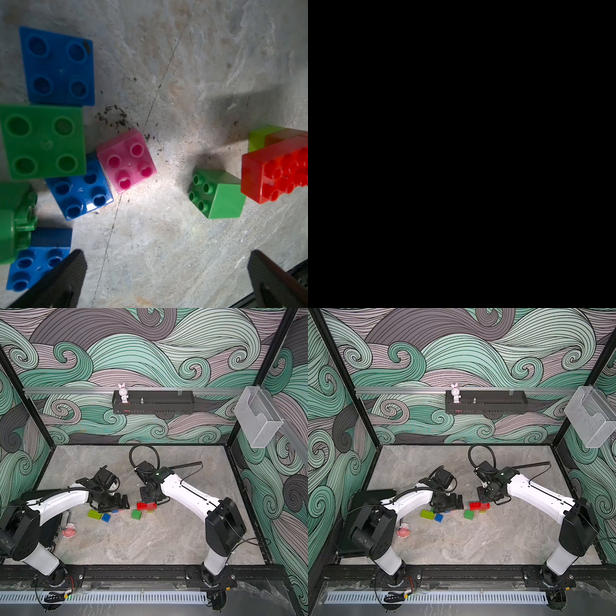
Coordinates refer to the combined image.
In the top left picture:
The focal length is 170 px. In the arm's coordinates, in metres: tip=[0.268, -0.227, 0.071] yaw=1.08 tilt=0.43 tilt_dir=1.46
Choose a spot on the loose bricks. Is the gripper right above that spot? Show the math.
Loose bricks: at (80, 186)
Where the gripper would land: (137, 195)
Error right in the picture ≈ -0.041 m
Error up in the picture ≈ 0.026 m
Picture right, in the arm's axes = (cos(yaw), sin(yaw)) = (cos(1.08), sin(1.08)) = (0.471, 0.882)
Picture up, in the arm's axes = (-sin(yaw), cos(yaw)) = (-0.882, 0.471)
Move = error right · picture right + error up · picture up = -0.041 · (0.471, 0.882) + 0.026 · (-0.882, 0.471) = (-0.042, -0.024) m
New position = tip + move = (0.268, -0.227) + (-0.042, -0.024) = (0.226, -0.251) m
Length of the move = √((-0.042)² + (-0.024)²) = 0.048 m
Lined up (within 0.02 m)? 0.048 ≥ 0.02, so no
